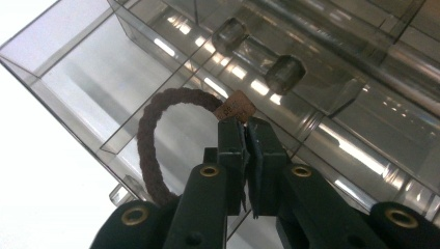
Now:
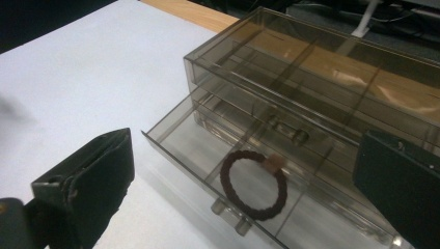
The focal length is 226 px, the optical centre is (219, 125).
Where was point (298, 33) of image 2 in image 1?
out of view
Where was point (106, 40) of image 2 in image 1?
out of view
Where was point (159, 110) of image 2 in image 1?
[74, 16]
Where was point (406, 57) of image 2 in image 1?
out of view
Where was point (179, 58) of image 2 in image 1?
out of view
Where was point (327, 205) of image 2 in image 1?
hidden
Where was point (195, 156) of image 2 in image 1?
[124, 93]
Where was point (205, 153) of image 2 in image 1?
[141, 88]
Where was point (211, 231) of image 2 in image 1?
hidden
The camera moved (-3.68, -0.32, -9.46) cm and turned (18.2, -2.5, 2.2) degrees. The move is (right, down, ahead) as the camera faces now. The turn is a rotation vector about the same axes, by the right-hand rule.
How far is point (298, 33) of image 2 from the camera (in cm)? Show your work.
In image 1: out of view, so can't triangulate
Depth ~ 25.6 cm
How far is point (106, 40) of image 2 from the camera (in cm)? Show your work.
In image 1: out of view, so can't triangulate
Depth ~ 42.8 cm
